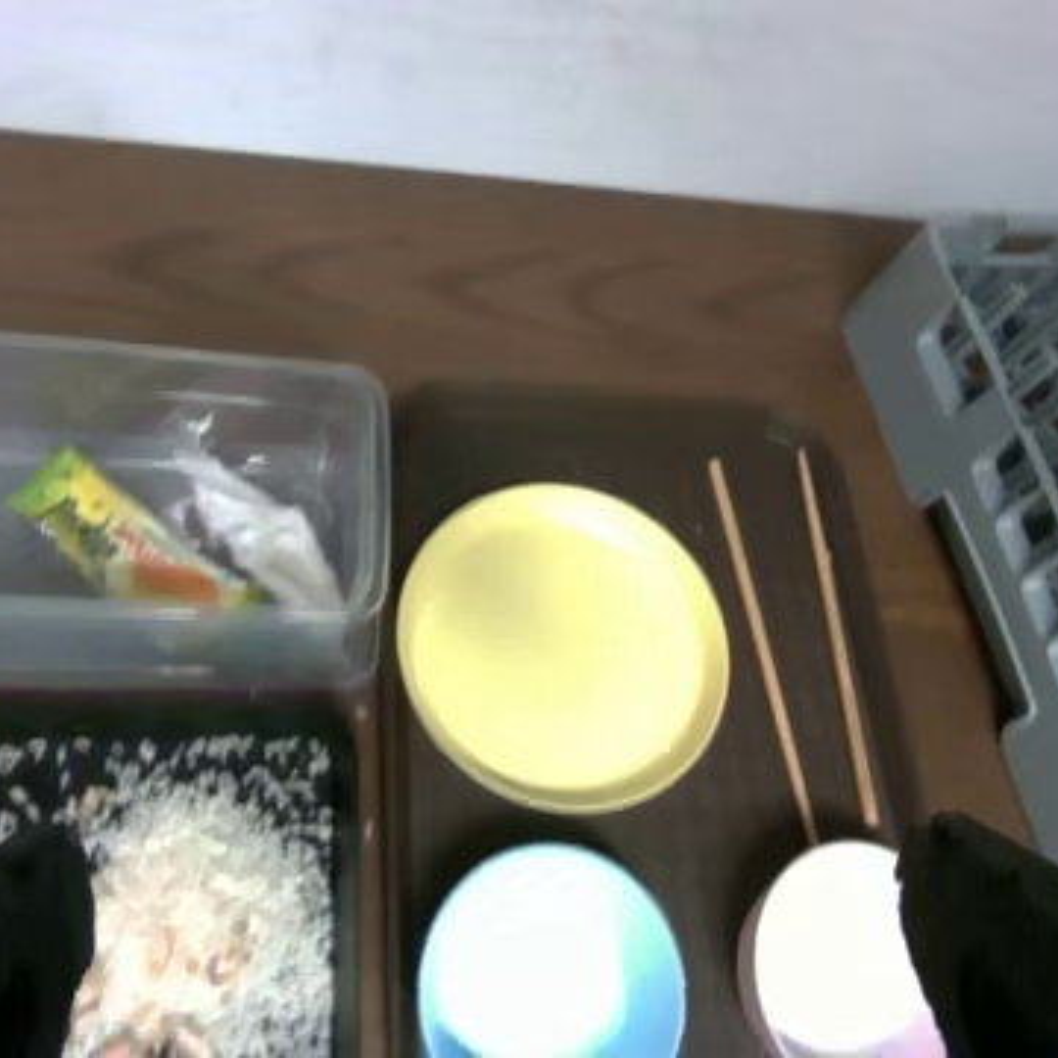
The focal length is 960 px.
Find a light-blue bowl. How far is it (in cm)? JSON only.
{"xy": [551, 971], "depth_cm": 45.0}
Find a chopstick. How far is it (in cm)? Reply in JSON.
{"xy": [721, 486], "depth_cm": 60.6}
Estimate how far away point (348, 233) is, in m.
0.635
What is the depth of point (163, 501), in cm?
51.6
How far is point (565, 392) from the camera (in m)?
0.610
